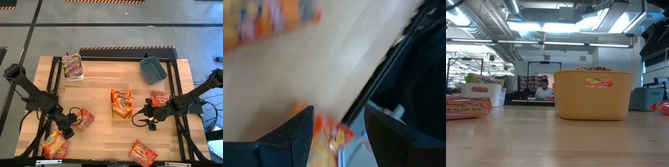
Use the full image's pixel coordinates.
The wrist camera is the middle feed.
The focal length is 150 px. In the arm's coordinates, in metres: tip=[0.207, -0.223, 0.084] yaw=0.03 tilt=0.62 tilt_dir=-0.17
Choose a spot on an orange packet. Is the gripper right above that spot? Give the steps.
Orange packet: at (330, 136)
Spot straight below the gripper: (290, 74)
Gap right in the picture ≈ 0.031 m
Gap up in the picture ≈ -0.085 m
Picture right, in the arm's axes = (cos(yaw), sin(yaw)) = (cos(0.03), sin(0.03)) = (1.000, 0.030)
Picture up, in the arm's axes = (-sin(yaw), cos(yaw)) = (-0.030, 1.000)
Move = gap right × picture right + gap up × picture up = 0.031 × (1.000, 0.030) + (-0.085) × (-0.030, 1.000) = (0.034, -0.084) m
Target = tip + move = (0.207, -0.223) + (0.034, -0.084) = (0.241, -0.307) m
Length of the move = √(0.034² + (-0.084)²) = 0.091 m
Lined up (within 0.02 m)? 0.091 ≥ 0.02, so no
